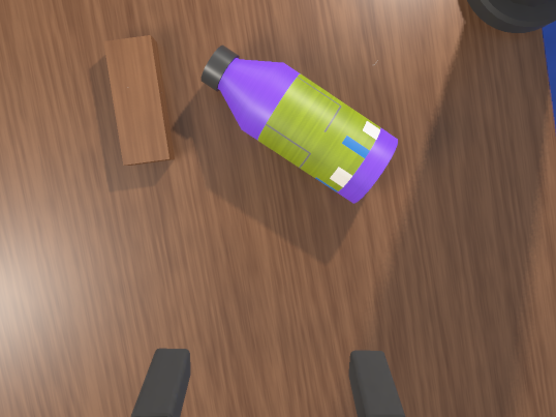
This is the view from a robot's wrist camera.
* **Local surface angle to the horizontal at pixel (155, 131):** 0 degrees
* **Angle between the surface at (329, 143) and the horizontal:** 9 degrees
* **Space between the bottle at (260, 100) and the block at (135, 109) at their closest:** 33 mm
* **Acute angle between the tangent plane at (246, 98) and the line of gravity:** 54 degrees
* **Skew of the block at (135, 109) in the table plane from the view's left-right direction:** 82 degrees
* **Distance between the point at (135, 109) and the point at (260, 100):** 100 mm
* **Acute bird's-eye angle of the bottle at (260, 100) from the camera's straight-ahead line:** 53 degrees
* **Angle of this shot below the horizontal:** 85 degrees
